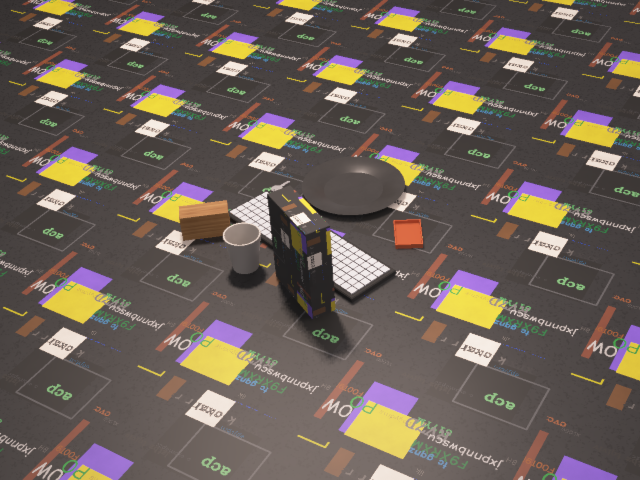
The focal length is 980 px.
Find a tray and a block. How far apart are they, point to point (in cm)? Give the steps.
Tray: pixel (408, 234), depth ≈ 218.5 cm
Block: pixel (204, 220), depth ≈ 219.3 cm
Gap across the image ≈ 45.9 cm
Depth gap = 219.3 - 218.5 = 0.8 cm
Distance = √(gap across the image² + depth gap²) = √(45.9² + 0.8²) = 45.9 cm
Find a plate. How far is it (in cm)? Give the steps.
Position in the image: (353, 185)
Opposite edges: (302, 185), (404, 185)
Span in pixels = 404 - 302 = 102 px
Actual span ≈ 24.4 cm
Depth = focal length · actual span / span in pixels = 980 · 24.4 / 102 = 234.4 cm
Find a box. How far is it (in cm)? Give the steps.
Position in the image: (302, 251)
Opposite edges: (296, 192), (310, 316)
Span in pixels = √((310 - 296)² + (316 - 192)²) = 125 px
Actual span ≈ 25.5 cm
Depth = focal length · actual span / span in pixels = 980 · 25.5 / 125 = 199.9 cm
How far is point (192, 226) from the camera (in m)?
2.199
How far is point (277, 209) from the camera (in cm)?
194.3
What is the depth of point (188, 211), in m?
2.200
